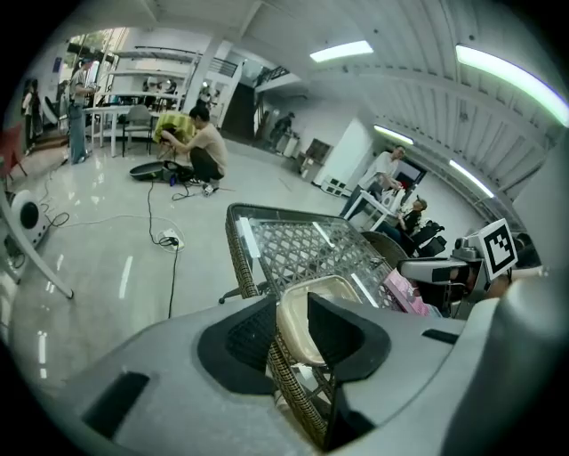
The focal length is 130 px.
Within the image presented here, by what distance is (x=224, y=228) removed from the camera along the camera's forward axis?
112.7 centimetres

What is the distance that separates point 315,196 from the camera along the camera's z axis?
3.092m

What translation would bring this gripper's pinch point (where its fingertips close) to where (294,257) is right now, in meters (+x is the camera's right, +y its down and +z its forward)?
(0.008, 0.023, 0.223)

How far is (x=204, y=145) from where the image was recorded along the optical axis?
3.922 ft

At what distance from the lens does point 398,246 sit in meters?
0.794

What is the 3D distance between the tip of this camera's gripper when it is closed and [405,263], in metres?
0.192

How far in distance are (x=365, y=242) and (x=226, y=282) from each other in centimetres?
84.6

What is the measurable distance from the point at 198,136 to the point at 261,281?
1.629m

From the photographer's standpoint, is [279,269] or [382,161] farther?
[382,161]

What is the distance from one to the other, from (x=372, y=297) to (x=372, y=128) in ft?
15.839

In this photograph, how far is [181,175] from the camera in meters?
1.320

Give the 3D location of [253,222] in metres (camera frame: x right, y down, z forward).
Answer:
(-0.094, -0.014, 0.360)

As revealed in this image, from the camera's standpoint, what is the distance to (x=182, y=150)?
3.635ft

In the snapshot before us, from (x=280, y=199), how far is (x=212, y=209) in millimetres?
1093

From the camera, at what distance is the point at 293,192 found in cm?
262.0

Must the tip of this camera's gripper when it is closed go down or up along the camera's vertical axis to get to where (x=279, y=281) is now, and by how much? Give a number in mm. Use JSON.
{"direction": "down", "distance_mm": 55}

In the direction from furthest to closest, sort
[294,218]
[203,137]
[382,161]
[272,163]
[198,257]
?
[272,163], [382,161], [203,137], [198,257], [294,218]

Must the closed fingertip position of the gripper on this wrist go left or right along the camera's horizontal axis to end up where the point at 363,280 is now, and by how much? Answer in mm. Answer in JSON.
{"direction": "right", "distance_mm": 229}

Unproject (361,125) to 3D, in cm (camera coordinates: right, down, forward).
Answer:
(204.6, -287.5, 296.5)

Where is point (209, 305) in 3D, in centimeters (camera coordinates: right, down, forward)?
(-44.7, 43.9, 63.6)

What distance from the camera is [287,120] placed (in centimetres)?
393.7

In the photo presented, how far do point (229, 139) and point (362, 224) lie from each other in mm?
4087

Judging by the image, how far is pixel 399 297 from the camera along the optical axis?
346 mm

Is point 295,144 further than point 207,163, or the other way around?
point 295,144

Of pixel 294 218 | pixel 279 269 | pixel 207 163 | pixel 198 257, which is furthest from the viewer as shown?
pixel 207 163

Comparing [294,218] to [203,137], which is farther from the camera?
[203,137]

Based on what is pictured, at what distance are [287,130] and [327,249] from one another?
5.106 m
